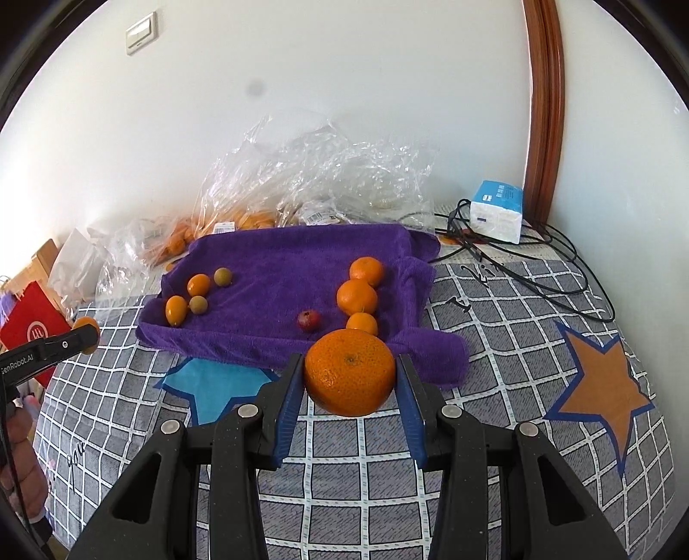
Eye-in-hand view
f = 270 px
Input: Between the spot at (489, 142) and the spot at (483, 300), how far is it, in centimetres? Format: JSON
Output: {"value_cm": 36.1}
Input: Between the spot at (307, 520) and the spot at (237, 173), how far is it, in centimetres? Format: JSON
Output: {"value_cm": 50.2}
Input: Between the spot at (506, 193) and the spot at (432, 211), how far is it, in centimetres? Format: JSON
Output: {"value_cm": 14.3}
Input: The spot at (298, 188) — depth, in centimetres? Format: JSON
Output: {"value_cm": 43.1}
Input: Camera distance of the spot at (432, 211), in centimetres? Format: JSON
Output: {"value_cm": 40.8}
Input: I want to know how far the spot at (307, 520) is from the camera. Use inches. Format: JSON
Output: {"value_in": 5.5}
